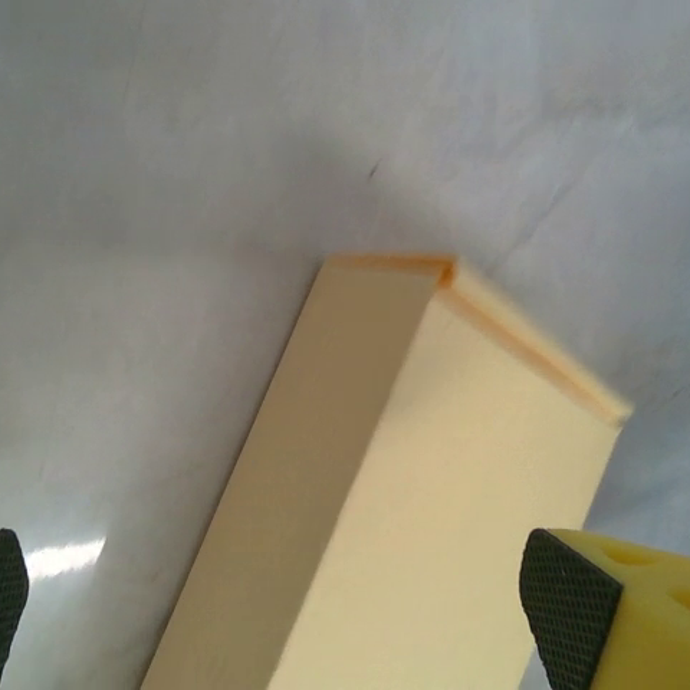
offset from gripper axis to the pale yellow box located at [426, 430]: right: 1.3 inches, up: 0.1 inches
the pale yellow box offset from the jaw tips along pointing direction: 1.3 inches
